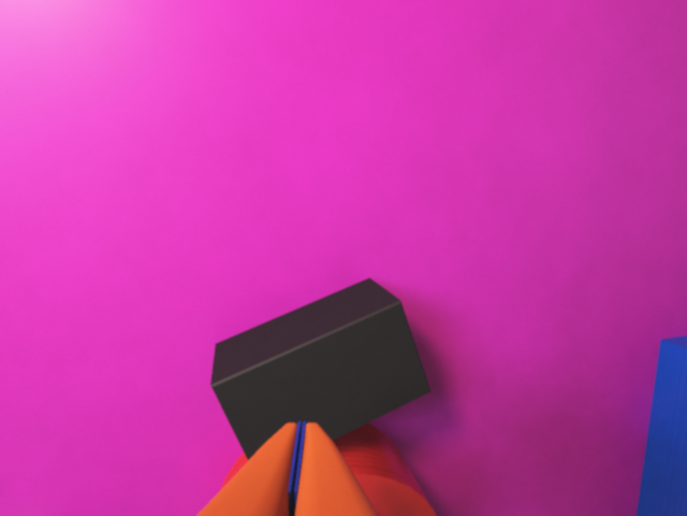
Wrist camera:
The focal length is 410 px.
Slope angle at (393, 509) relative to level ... 0°
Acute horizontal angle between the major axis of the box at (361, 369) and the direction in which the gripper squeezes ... 20°
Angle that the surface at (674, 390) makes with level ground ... 90°
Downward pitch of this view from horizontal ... 72°
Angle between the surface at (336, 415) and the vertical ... 90°
